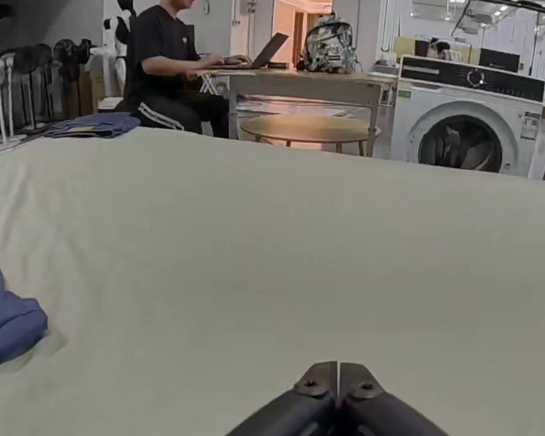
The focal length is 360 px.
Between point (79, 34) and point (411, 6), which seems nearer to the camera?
point (79, 34)

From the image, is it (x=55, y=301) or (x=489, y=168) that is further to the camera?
(x=489, y=168)

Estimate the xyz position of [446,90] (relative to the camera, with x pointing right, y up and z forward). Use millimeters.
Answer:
(642, 486, 1176)

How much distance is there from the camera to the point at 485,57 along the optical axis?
6.092m

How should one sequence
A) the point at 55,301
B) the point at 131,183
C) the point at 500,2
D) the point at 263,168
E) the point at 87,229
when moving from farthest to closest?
the point at 500,2
the point at 263,168
the point at 131,183
the point at 87,229
the point at 55,301

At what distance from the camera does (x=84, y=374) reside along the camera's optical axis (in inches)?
11.26

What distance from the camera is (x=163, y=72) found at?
1.596 m

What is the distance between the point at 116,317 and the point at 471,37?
8.536 meters

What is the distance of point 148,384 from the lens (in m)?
0.283

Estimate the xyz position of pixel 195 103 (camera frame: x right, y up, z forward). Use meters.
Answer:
(-0.435, 0.619, 1.889)

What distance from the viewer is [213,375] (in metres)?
0.295

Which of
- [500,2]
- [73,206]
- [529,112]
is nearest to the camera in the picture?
[73,206]

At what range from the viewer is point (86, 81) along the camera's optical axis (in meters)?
4.287

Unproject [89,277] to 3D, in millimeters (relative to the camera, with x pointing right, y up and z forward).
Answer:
(-231, -74, 414)

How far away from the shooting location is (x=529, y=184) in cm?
72.9

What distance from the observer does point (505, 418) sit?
0.223 metres

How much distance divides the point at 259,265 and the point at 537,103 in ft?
4.162

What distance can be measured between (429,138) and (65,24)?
569.6 cm

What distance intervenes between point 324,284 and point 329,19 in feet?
4.963

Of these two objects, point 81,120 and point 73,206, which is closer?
point 73,206

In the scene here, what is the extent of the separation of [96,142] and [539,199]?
1163mm

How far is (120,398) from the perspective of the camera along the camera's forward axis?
268 mm

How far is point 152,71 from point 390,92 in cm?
110.5
